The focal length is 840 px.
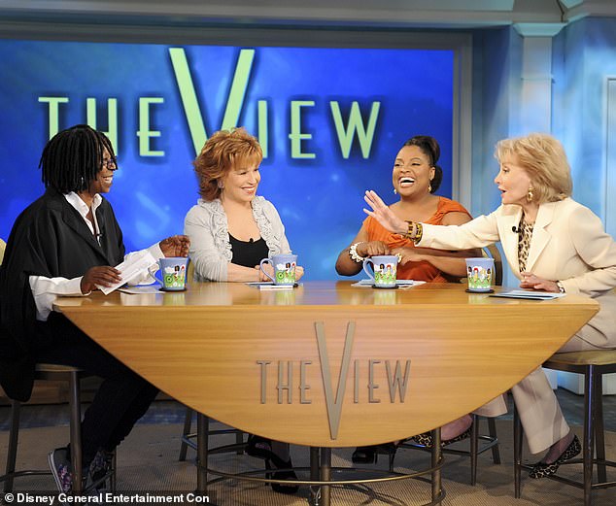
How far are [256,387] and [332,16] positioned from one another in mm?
3297

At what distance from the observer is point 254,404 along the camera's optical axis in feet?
8.36

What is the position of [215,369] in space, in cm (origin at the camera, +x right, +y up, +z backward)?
(-28, -35, -253)

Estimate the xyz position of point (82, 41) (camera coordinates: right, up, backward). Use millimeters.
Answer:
(-1463, 1371, -5469)

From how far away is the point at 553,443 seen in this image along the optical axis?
328 centimetres

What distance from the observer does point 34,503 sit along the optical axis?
3.18 meters

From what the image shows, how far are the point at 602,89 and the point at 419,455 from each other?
2607mm

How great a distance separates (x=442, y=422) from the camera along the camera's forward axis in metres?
2.60

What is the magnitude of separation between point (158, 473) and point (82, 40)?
9.90 feet

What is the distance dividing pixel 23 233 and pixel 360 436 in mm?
1358

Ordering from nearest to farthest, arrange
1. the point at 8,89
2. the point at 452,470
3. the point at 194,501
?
1. the point at 194,501
2. the point at 452,470
3. the point at 8,89

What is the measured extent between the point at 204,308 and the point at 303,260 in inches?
131

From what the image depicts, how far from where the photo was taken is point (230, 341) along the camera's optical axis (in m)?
2.51

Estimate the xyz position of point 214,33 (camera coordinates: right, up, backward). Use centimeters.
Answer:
(-62, 144, -555)

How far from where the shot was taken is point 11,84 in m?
5.45

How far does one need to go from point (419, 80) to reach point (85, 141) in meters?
3.14

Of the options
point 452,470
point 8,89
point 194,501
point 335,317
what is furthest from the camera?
point 8,89

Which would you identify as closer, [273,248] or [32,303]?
[32,303]

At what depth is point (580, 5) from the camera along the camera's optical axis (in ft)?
16.9

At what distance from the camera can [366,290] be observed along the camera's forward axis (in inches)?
118

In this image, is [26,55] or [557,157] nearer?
[557,157]

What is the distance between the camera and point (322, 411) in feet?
8.36

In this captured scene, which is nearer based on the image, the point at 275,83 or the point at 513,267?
the point at 513,267
